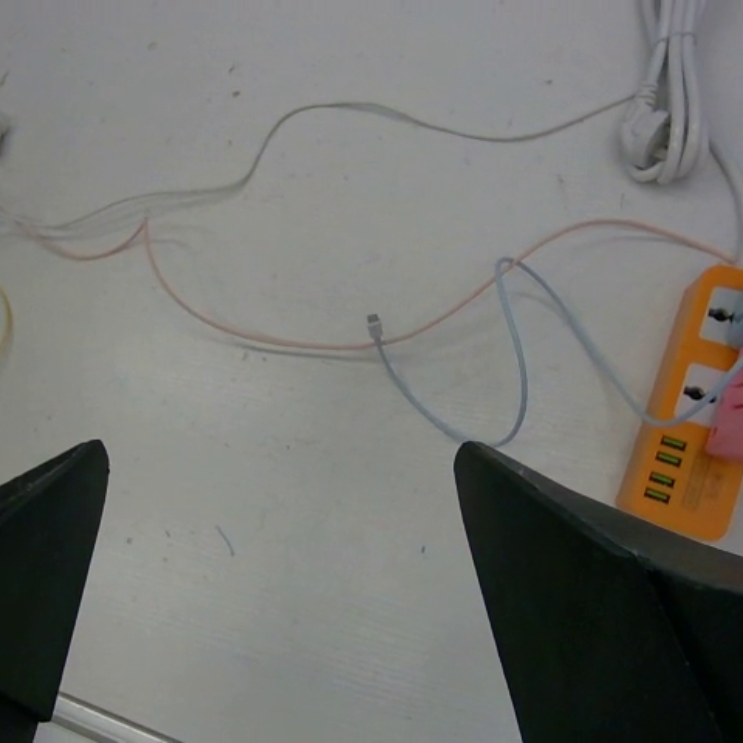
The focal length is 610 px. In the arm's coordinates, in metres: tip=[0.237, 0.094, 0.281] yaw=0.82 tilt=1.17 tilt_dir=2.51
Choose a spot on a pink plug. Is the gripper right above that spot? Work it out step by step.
Pink plug: pixel (740, 429)
Going straight down, the gripper lands at: (400, 518)
Offset right in the image ≈ 0.177 m
Offset up in the image ≈ 0.036 m
Image right, in the arm's axes = (cos(yaw), sin(yaw)) = (cos(0.82), sin(0.82)) = (0.682, 0.731)
Image up, in the arm's axes = (-sin(yaw), cos(yaw)) = (-0.731, 0.682)
Move = offset right × image right + offset up × image up = 0.177 × (0.682, 0.731) + 0.036 × (-0.731, 0.682) = (0.094, 0.154) m
New position = tip + move = (0.237, 0.094) + (0.094, 0.154) = (0.331, 0.248) m
Length of the move = √(0.094² + 0.154²) = 0.180 m
Lined up (within 0.02 m)? 0.180 ≥ 0.02, so no
